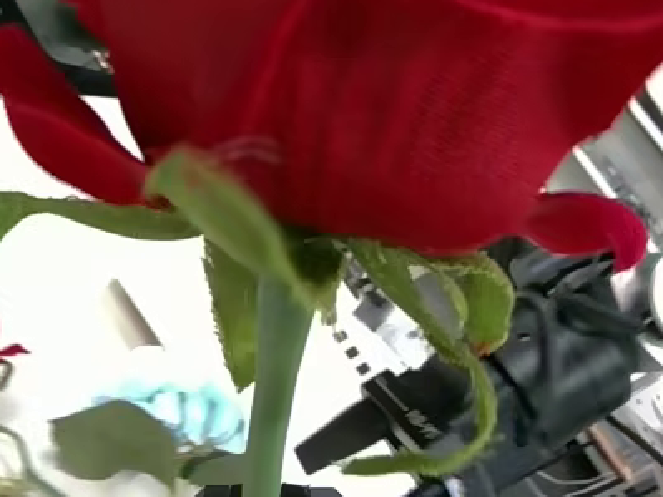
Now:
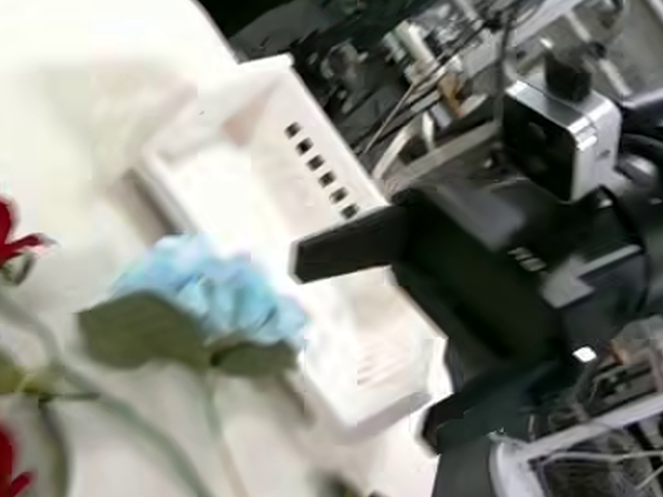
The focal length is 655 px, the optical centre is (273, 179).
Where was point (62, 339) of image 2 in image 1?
[35, 448]
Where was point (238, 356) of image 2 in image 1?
[208, 467]
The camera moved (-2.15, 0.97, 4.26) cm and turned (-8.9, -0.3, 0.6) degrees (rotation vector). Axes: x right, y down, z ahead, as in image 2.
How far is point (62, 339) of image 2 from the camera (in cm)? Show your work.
Same point in image 1: (35, 448)
Lens distortion: small
Without the rotation = (35, 448) rotated by (8.9, 0.3, -0.6) degrees = (53, 337)
Shift in x = 53 - 62 = -9 px, too small to triangulate
Estimated depth: about 45.8 cm
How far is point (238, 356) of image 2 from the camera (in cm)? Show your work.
Same point in image 1: (208, 467)
Lens distortion: small
Without the rotation = (208, 467) rotated by (8.9, 0.3, -0.6) degrees = (217, 353)
Shift in x = 217 - 238 = -21 px
Pixels from centre = 217 - 273 = -56 px
Depth = (focal length * move right - pixels from centre * move ahead) / shift = (655 * (-2.15) - (-56) * 4.26) / (-21) = (-1408.25 - (-238.56)) / (-21) = -1169.69 / (-21) = 55.7 cm
